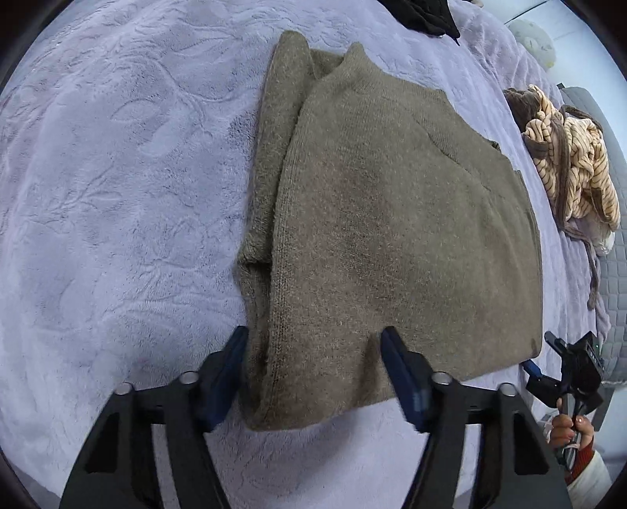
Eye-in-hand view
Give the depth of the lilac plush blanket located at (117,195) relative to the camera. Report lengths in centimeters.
10 centimeters.
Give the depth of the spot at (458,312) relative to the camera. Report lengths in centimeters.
18 centimeters.
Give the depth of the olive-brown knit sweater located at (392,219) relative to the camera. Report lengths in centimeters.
15 centimeters.
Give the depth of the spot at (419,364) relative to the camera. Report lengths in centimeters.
9 centimeters.
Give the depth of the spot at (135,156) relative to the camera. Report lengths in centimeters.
10 centimeters.
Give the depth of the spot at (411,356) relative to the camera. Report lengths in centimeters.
9 centimeters.
